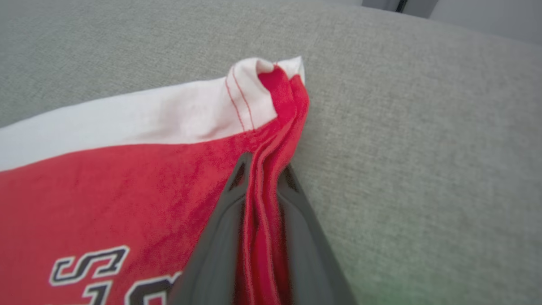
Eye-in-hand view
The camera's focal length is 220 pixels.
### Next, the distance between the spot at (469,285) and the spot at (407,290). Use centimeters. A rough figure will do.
2 cm.

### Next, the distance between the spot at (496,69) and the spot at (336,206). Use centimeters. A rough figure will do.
11 cm.

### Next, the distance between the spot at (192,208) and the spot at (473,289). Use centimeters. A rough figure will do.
10 cm.

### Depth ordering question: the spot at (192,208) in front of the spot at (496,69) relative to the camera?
Yes.

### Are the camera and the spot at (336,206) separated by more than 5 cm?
Yes.

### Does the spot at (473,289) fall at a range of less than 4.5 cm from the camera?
No.

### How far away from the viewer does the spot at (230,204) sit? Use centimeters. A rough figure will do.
7 cm.

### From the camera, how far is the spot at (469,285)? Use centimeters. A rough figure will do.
7 cm.

